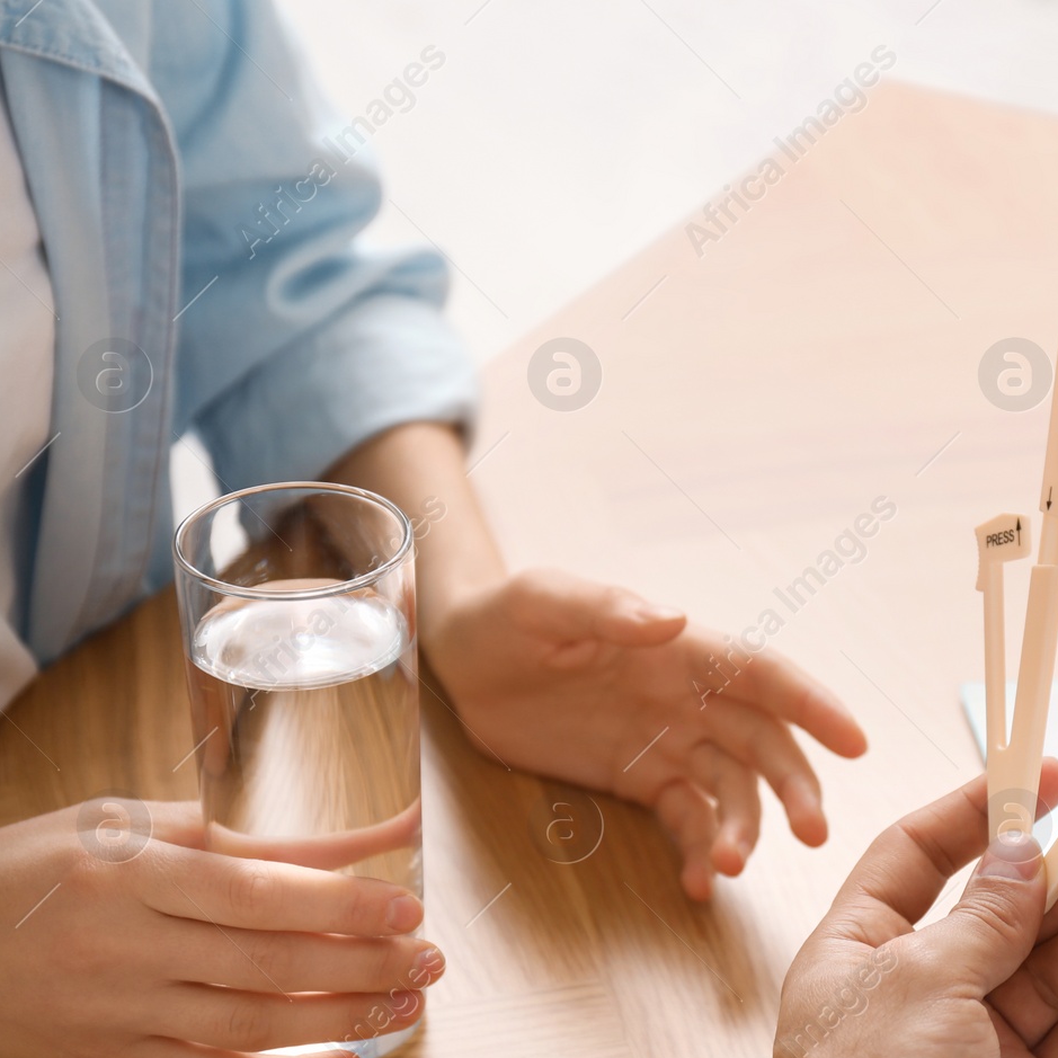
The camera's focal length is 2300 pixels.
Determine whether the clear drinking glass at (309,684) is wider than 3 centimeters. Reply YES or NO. YES
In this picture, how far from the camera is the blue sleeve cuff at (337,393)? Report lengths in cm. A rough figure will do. 82
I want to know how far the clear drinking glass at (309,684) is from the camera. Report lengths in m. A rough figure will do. 0.58
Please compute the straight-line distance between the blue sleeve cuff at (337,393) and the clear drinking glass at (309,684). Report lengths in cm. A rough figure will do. 26
